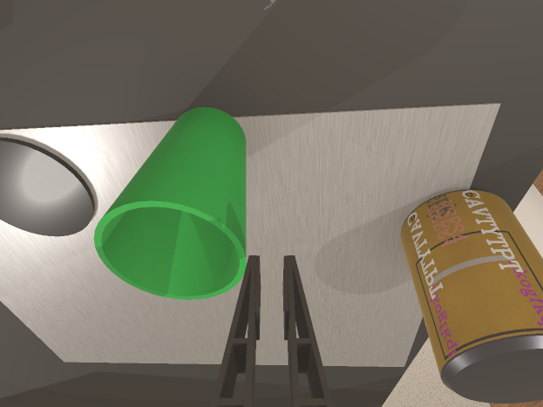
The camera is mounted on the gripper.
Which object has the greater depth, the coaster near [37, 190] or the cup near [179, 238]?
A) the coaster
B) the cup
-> A
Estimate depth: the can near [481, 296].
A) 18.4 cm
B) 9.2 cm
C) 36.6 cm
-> A
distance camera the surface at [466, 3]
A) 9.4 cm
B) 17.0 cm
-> B
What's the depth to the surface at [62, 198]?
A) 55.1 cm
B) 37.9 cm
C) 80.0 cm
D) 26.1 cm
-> D
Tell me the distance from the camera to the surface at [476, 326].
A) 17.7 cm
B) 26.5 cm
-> A
